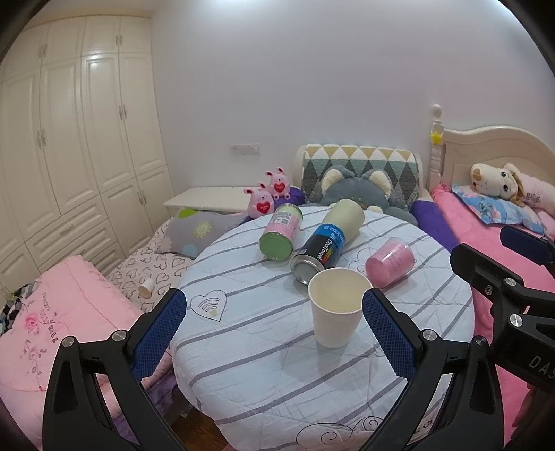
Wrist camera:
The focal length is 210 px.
Of the two, the spot at pixel (146, 160) and the spot at pixel (359, 398), which one is farther back?
The spot at pixel (146, 160).
Of the spot at pixel (151, 170) and the spot at pixel (395, 140), which has the smaller depth?
The spot at pixel (395, 140).
farther from camera: the spot at pixel (320, 104) or the spot at pixel (394, 385)?
The spot at pixel (320, 104).
